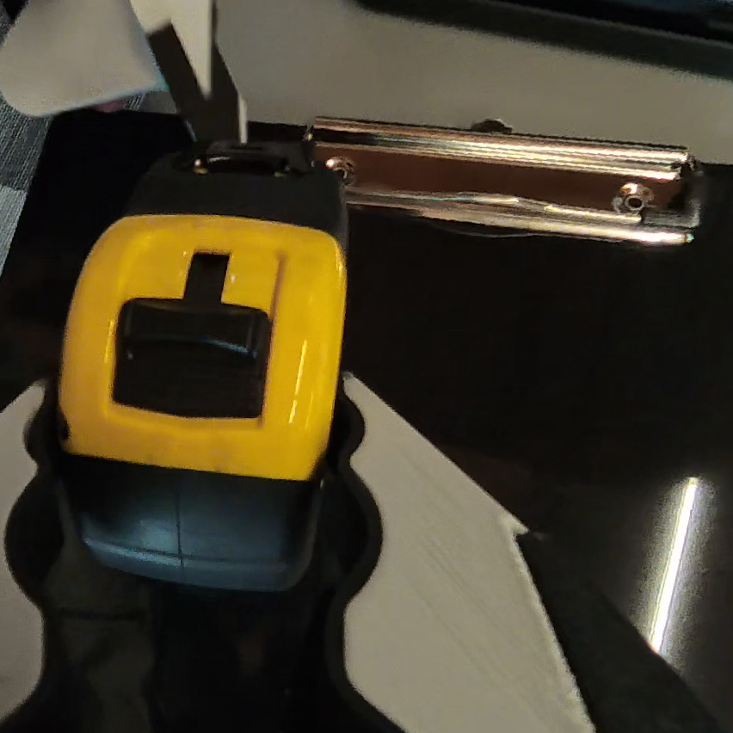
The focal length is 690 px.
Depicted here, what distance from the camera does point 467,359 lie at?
0.714 ft

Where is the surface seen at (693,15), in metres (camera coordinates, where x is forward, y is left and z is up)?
(0.251, -0.091, 0.100)

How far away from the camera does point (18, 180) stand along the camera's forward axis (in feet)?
3.796

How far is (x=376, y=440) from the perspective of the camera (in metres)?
0.113

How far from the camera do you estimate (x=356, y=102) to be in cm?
25.4

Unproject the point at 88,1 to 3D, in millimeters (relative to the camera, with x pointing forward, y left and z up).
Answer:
(189, 77, 97)

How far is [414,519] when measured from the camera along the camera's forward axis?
9.6 cm

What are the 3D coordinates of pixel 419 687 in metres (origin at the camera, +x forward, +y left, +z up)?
(0.071, -0.005, -0.034)

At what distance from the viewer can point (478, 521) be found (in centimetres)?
9.8

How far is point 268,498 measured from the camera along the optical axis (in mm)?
114

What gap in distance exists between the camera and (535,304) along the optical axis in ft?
0.742

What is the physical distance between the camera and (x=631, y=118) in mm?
258
